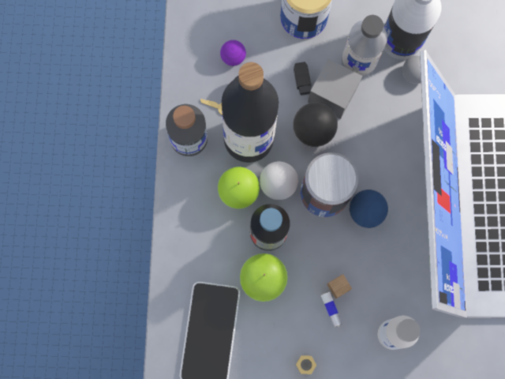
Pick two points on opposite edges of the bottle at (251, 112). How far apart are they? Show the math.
Real size ≈ 7.2 cm
Endpoints: (222, 112), (277, 112)
Apparent size = 277 - 222 = 55 px
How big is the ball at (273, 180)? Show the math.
Real size ≈ 5.5 cm
Endpoints: (259, 180), (297, 180)
Apparent size = 297 - 259 = 38 px
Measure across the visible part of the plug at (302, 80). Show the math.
Real size ≈ 5.0 cm
Endpoints: (299, 62), (305, 94)
Apparent size = √((305 - 299)² + (94 - 62)²) = 33 px
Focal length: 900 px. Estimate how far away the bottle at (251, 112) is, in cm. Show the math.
Distance from the camera = focal length · real size / apparent size = 900 · 7.2 / 55 = 117.8 cm
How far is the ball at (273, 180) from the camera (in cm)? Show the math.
Distance from the camera = focal length · real size / apparent size = 900 · 5.5 / 38 = 130.3 cm
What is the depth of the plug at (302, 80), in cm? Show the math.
Distance from the camera = focal length · real size / apparent size = 900 · 5.0 / 33 = 136.4 cm
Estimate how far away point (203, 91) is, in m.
1.388
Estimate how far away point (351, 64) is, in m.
1.352
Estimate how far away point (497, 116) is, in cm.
137.4
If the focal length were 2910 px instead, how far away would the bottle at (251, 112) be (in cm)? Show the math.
Distance from the camera = focal length · real size / apparent size = 2910 · 7.2 / 55 = 380.9 cm
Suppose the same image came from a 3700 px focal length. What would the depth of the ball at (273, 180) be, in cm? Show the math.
Distance from the camera = focal length · real size / apparent size = 3700 · 5.5 / 38 = 535.5 cm
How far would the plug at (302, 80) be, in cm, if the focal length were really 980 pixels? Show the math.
Distance from the camera = focal length · real size / apparent size = 980 · 5.0 / 33 = 148.5 cm
